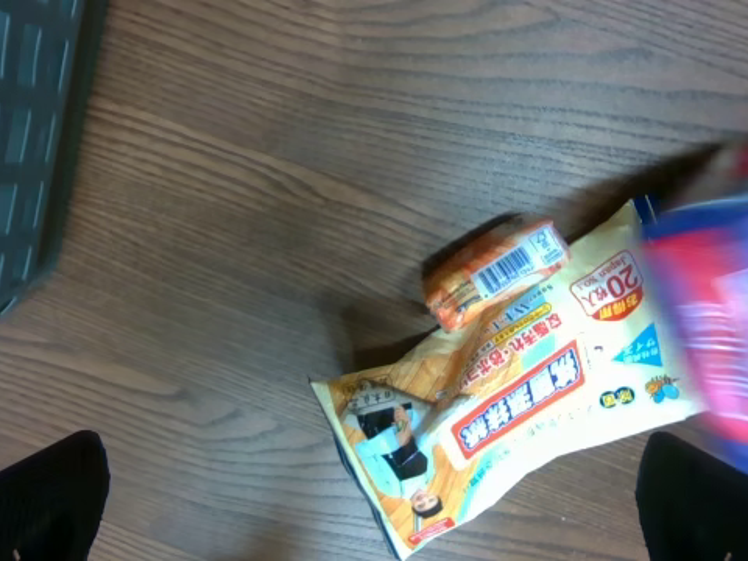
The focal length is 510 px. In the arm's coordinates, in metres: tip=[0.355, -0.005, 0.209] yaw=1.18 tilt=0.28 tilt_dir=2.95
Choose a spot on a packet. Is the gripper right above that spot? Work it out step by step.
Packet: pixel (515, 390)
Spot straight below the gripper: (383, 273)
Error right in the image ≈ 0.073 m
Error up in the image ≈ -0.056 m
Image right, in the arm's axes = (cos(yaw), sin(yaw)) = (cos(1.18), sin(1.18)) = (0.381, 0.925)
Image up, in the arm's axes = (-sin(yaw), cos(yaw)) = (-0.925, 0.381)
Move = error right × image right + error up × image up = 0.073 × (0.381, 0.925) + (-0.056) × (-0.925, 0.381) = (0.080, 0.046) m
Target = tip + move = (0.355, -0.005) + (0.080, 0.046) = (0.435, 0.041) m
Length of the move = √(0.080² + 0.046²) = 0.092 m
Lined up (within 0.02 m)? 0.092 ≥ 0.02, so no
